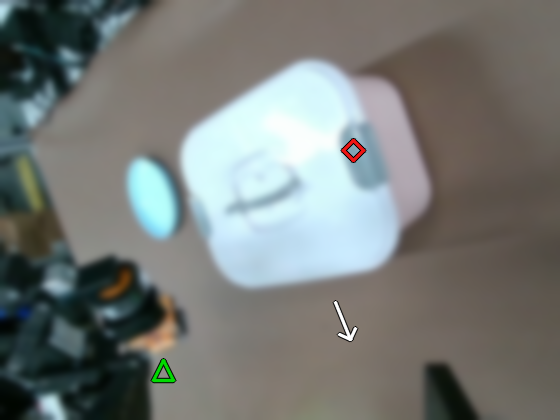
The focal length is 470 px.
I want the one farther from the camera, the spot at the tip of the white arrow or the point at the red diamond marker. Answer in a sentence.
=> The spot at the tip of the white arrow is further.
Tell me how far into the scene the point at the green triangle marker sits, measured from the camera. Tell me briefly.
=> About 1326 millimetres.
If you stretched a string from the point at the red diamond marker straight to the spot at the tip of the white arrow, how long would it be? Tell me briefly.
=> About 411 millimetres apart.
